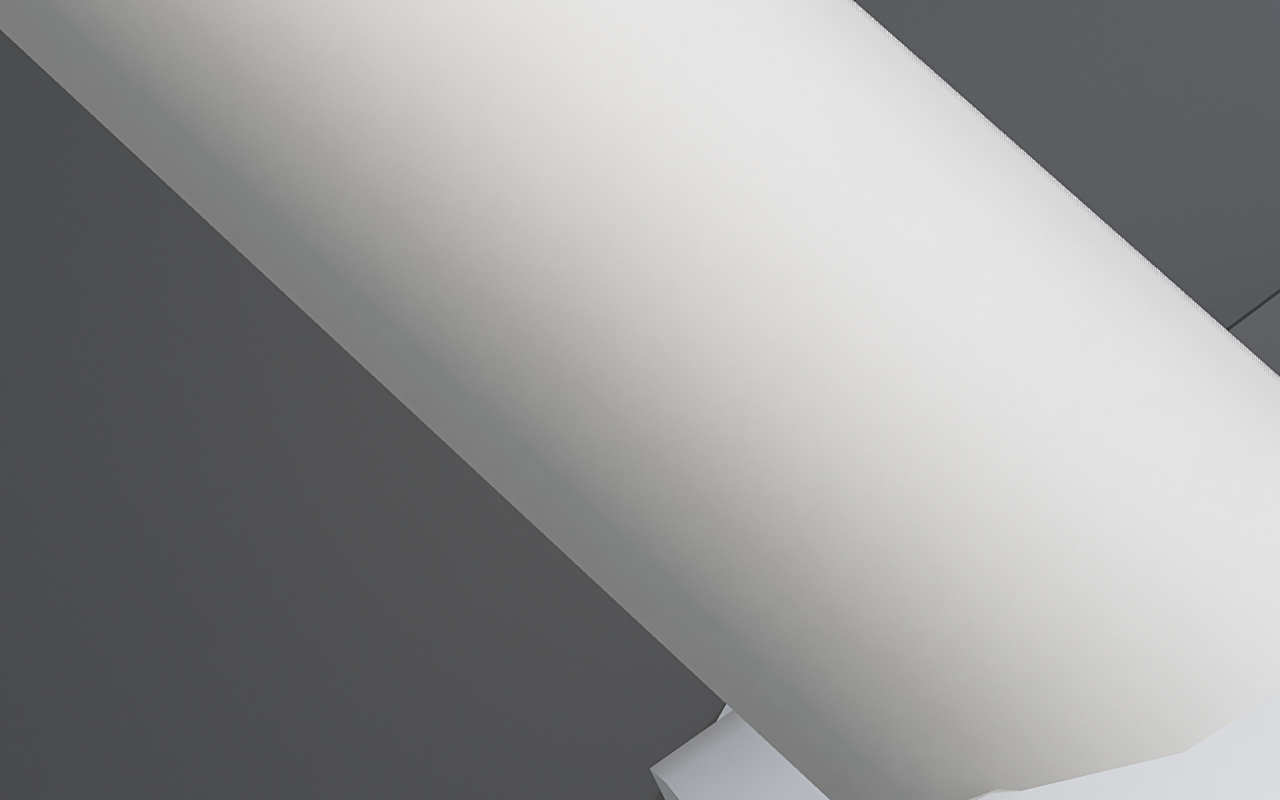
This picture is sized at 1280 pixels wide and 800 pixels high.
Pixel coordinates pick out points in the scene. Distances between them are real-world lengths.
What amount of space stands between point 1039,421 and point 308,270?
0.10 m

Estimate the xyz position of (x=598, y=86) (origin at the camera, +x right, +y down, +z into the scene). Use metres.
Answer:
(-0.005, -0.040, 0.643)

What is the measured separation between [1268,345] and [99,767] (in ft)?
0.93

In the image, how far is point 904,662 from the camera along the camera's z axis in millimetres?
632

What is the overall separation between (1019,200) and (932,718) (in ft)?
0.23

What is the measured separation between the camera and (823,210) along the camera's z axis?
638mm

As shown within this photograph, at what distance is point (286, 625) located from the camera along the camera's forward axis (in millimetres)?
1153

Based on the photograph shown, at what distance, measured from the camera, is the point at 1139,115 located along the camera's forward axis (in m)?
1.17

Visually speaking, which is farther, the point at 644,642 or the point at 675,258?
the point at 644,642

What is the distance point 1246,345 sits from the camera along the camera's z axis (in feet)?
3.59

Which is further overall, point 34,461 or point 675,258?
point 34,461

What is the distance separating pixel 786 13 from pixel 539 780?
0.51 m

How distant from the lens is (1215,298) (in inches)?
45.84

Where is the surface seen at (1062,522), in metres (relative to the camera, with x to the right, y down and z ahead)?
(0.053, 0.015, 0.626)

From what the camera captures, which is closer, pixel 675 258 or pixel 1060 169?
pixel 675 258

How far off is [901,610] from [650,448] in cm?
3.9

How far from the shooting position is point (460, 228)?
647 mm

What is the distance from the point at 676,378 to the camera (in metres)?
0.64

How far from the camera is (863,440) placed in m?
0.63

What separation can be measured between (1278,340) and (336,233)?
472 mm

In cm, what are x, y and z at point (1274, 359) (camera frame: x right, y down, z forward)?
(13.9, -0.9, 109.4)
